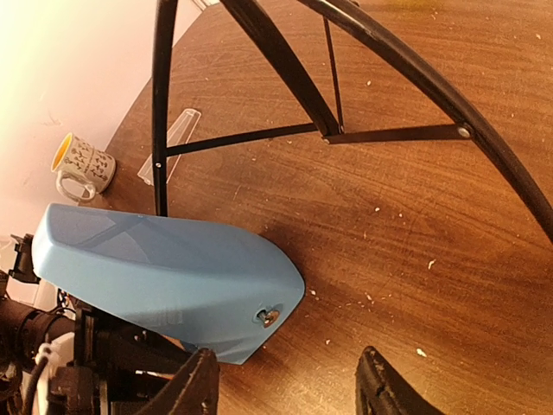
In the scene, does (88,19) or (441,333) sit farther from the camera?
(88,19)

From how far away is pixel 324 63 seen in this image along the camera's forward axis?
1.139ft

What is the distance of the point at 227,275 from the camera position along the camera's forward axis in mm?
186

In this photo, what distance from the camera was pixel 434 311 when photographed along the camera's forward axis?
0.190 meters

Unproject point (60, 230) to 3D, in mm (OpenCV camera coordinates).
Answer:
(-116, 13, 124)

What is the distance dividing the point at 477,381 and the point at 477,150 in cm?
18.8

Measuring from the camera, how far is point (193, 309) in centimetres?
17.2

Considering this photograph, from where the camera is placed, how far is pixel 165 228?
178 mm

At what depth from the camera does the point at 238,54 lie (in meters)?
0.466

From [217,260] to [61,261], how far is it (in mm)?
98

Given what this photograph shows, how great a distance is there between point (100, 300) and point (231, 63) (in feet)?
1.447

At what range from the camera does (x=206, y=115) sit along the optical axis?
43.2 cm

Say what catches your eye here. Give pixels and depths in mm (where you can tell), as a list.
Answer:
- clear cover (173, 143)
- white mug (79, 164): 464 mm

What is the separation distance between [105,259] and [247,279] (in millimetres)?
96

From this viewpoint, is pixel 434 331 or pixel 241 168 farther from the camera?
pixel 241 168

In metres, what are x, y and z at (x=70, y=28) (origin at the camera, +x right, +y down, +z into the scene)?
(-0.503, -0.423, 0.484)

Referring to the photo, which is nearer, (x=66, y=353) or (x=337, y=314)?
(x=66, y=353)

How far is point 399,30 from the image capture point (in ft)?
1.008
